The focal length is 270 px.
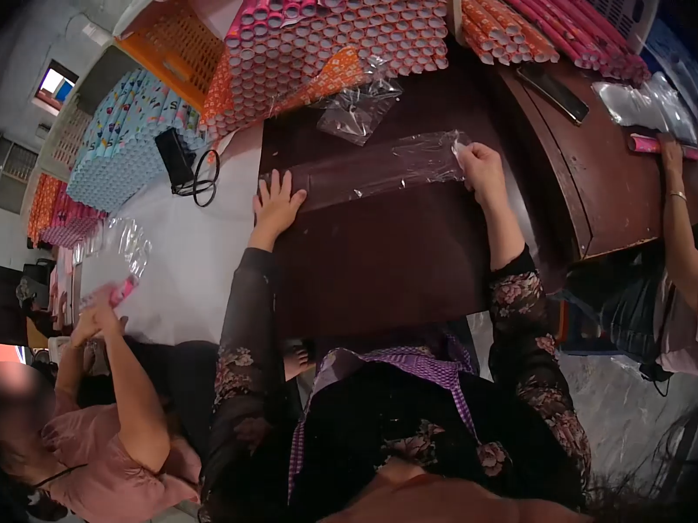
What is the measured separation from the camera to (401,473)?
6.38 inches

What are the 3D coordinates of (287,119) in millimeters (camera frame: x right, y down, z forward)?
(-158, -365, 604)

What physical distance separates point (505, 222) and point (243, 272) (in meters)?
0.42

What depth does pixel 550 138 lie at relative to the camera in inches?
12.73

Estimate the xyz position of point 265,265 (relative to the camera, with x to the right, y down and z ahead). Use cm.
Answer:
(-14.6, 0.7, 45.5)

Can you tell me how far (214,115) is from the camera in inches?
21.26

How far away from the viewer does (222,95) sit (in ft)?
1.78

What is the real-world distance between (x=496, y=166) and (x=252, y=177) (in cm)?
51.3

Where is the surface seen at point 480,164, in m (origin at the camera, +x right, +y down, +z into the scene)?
(0.191, -0.141, 0.338)

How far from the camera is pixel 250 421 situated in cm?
24.7

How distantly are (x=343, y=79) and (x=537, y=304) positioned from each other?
1.823ft

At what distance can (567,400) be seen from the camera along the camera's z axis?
18.4 cm

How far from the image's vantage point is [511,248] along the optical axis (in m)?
0.34

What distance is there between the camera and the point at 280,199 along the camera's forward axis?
50.9cm

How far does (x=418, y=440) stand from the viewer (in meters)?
0.17

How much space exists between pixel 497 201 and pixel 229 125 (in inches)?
25.40
